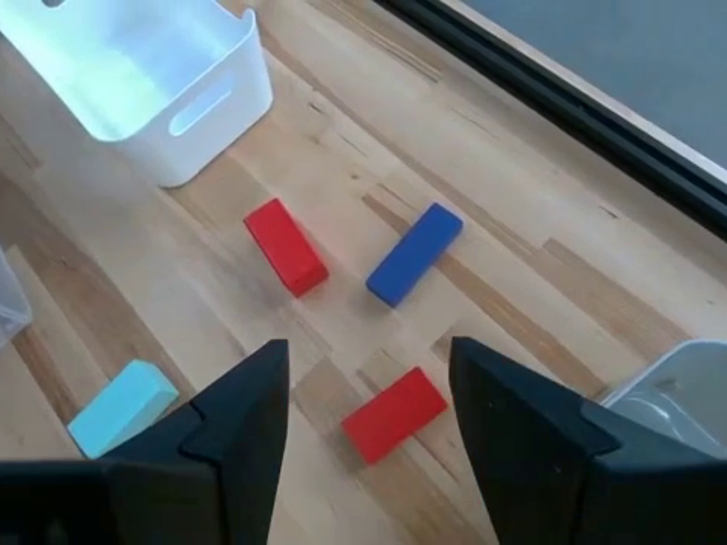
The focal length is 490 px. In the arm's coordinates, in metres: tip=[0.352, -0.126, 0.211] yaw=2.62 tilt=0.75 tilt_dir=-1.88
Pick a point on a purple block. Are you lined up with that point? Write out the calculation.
Purple block: at (412, 253)
Spot straight below the gripper: (411, 424)
Gap right in the image ~ 0.007 m
Gap up in the image ~ 0.111 m
Image right, in the arm's axes = (cos(yaw), sin(yaw)) = (cos(2.62), sin(2.62)) = (-0.867, 0.498)
Image up, in the arm's axes = (-sin(yaw), cos(yaw)) = (-0.498, -0.867)
Move = gap right * image right + gap up * image up = 0.007 * (-0.867, 0.498) + 0.111 * (-0.498, -0.867) = (-0.061, -0.093) m
Goal = tip + move = (0.352, -0.126) + (-0.061, -0.093) = (0.291, -0.219) m
Distance to move = sqrt((-0.061)**2 + (-0.093)**2) = 0.111 m
Lined up (within 0.02 m)? 0.111 >= 0.02, so no
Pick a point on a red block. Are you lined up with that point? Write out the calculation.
Red block: at (287, 247)
Spot straight below the gripper: (411, 424)
Gap right in the image ~ -0.076 m
Gap up in the image ~ 0.113 m
Image right, in the arm's axes = (cos(yaw), sin(yaw)) = (cos(2.62), sin(2.62)) = (-0.867, 0.498)
Image up, in the arm's axes = (-sin(yaw), cos(yaw)) = (-0.498, -0.867)
Move = gap right * image right + gap up * image up = -0.076 * (-0.867, 0.498) + 0.113 * (-0.498, -0.867) = (0.010, -0.136) m
Goal = tip + move = (0.352, -0.126) + (0.010, -0.136) = (0.362, -0.262) m
Distance to move = sqrt(0.010**2 + (-0.136)**2) = 0.136 m
Lined up (within 0.02 m)? 0.136 >= 0.02, so no
